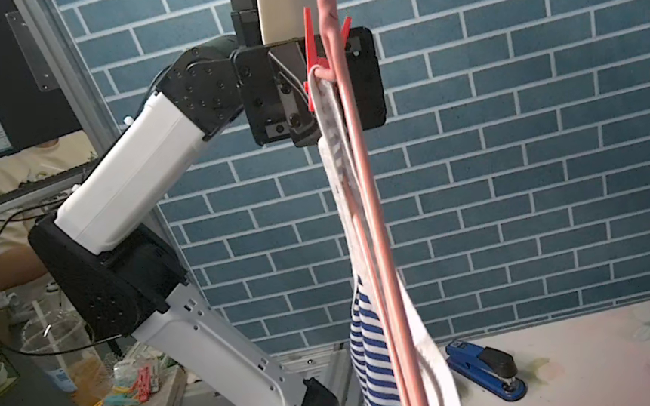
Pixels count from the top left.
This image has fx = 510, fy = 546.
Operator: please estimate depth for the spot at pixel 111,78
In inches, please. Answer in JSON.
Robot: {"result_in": 33.7}
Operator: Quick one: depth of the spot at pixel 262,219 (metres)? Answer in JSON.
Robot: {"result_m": 0.907}
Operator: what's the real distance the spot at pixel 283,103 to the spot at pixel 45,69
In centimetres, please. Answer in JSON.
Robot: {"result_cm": 69.0}
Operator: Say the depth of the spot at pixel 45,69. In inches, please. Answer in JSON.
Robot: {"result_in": 37.7}
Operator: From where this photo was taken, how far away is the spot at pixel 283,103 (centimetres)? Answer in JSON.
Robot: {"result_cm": 40.5}
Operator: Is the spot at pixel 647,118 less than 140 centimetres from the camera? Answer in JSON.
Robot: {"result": true}
